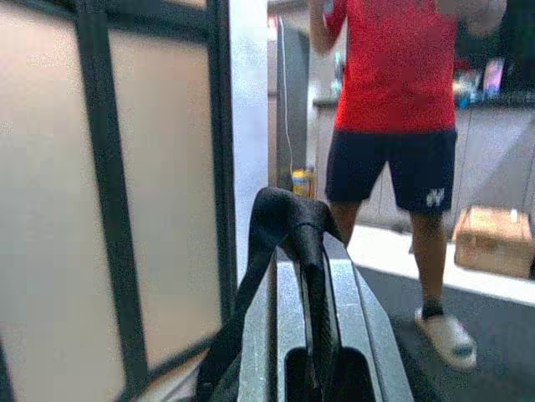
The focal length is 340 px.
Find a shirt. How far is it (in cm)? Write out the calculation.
Pixel: (398, 75)
Edge pixels: (346, 67), (453, 67)
Span in the image = 453 - 346 = 107 px
Physical span: about 30.3 cm
Depth = focal length * physical span / span in the image = 340 * 30.3 / 107 = 96.3 cm
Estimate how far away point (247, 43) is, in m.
1.029
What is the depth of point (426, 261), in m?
1.102
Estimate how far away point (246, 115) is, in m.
1.061
